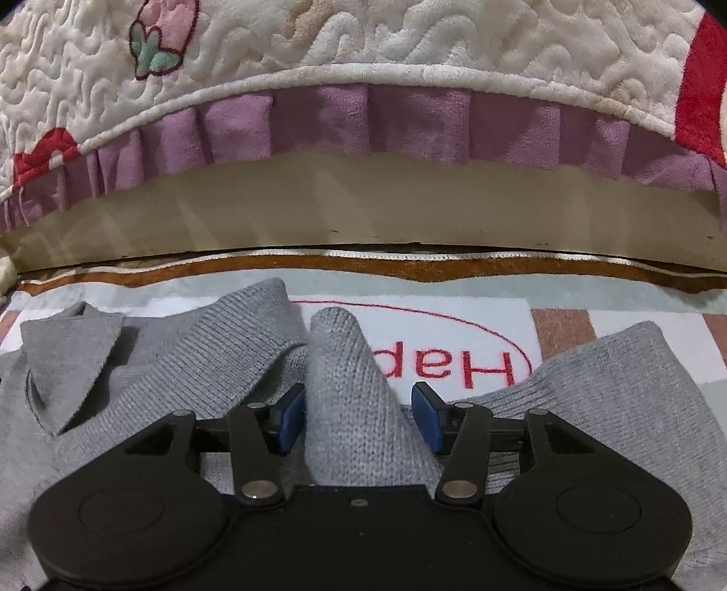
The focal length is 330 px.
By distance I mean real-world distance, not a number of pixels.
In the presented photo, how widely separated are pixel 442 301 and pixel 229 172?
0.173 meters

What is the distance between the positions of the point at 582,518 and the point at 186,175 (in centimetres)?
28.1

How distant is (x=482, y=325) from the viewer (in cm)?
19.2

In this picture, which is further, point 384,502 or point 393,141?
point 393,141

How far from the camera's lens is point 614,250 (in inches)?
8.32

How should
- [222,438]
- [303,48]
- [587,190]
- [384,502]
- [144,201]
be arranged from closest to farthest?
[384,502] < [222,438] < [303,48] < [587,190] < [144,201]

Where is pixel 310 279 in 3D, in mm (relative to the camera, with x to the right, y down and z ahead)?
(-35, -25, 230)

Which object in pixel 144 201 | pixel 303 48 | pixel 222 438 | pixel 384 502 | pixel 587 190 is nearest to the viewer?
pixel 384 502

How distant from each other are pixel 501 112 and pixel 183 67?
199 millimetres

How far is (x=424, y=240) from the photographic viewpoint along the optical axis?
23.8cm

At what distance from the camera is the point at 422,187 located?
0.205 metres

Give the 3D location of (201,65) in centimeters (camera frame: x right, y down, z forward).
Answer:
(-10.0, -15.7, 14.8)

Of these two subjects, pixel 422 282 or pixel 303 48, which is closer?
pixel 303 48

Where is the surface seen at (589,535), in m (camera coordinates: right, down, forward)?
(0.038, 0.037, 0.037)

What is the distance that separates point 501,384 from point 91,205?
14.80 inches

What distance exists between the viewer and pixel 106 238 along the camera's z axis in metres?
0.268

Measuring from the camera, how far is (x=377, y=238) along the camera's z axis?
9.56 inches

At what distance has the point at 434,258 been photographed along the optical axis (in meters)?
0.234

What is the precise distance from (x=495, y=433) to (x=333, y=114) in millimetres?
180

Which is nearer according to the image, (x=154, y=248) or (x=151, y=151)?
(x=151, y=151)

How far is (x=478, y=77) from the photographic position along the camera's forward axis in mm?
138

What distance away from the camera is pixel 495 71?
0.135 metres

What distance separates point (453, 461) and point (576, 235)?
0.224 metres
